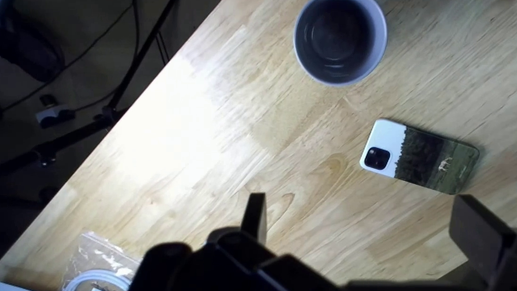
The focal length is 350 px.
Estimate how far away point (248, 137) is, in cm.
48.9
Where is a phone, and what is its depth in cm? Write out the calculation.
Position in the image: (410, 155)
Endpoints: (367, 141), (470, 173)
Span in the image = √((470 − 367)² + (173 − 141)²) = 108 px
Physical span ≈ 14.9 cm
Depth = focal length × physical span / span in the image = 350 × 14.9 / 108 = 48.3 cm
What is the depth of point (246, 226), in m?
0.13
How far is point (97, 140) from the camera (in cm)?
123.3
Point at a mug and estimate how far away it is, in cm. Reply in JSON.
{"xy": [341, 21], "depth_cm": 41.7}
